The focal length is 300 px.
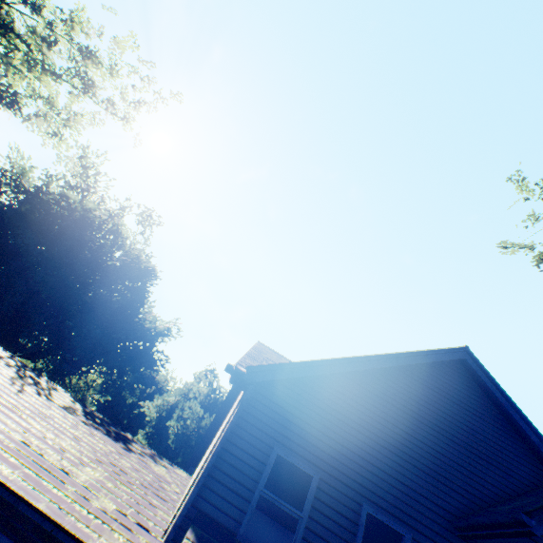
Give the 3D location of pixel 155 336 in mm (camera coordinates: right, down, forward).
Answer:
(-15039, 8446, 39275)

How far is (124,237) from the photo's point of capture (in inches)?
1385

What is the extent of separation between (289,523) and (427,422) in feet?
32.5

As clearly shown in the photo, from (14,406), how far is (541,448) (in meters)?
12.2

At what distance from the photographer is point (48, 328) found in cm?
3165

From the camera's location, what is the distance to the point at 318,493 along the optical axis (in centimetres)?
581

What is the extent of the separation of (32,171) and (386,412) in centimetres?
3368

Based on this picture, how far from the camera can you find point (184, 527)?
491 cm

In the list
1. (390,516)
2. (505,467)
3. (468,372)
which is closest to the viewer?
(390,516)

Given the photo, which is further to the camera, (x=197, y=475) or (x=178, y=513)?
(x=197, y=475)

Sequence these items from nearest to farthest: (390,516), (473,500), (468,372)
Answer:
(390,516) → (473,500) → (468,372)

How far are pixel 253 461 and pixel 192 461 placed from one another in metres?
9.97

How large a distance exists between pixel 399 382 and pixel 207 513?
5.54m

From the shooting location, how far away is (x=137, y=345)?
3707cm

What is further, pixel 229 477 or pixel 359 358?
pixel 359 358

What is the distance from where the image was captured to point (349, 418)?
7006 millimetres

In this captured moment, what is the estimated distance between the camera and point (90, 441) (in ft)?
22.8

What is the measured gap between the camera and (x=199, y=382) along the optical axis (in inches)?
1943

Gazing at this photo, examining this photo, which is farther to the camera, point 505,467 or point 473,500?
point 505,467

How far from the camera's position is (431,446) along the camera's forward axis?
7.15m

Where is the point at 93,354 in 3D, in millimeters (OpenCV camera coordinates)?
(-20518, 9601, 34888)

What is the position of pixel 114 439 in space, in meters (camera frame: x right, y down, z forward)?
(-4.30, 4.63, 8.25)

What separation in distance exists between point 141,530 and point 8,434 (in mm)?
2664
